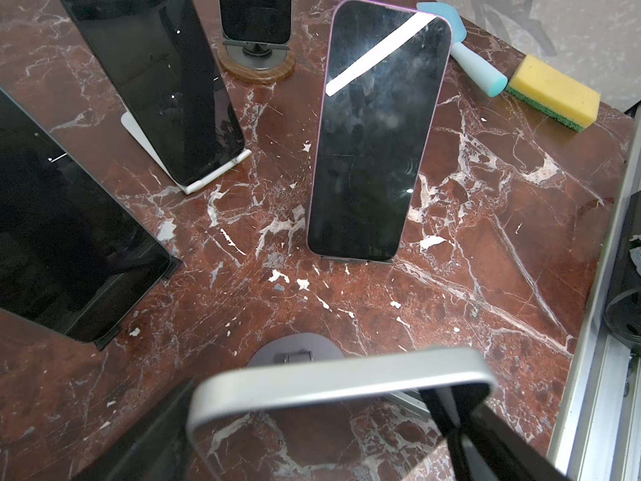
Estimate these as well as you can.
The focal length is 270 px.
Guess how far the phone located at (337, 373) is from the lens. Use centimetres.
5.7 centimetres or so.

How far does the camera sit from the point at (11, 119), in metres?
It's 0.118 metres away.

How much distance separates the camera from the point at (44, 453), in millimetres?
The depth is 164 millimetres.

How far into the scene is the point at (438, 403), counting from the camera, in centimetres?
Depth: 8.0 centimetres.

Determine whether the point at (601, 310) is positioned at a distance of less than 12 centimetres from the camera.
No.

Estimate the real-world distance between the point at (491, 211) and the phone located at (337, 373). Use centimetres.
About 30.3 centimetres.

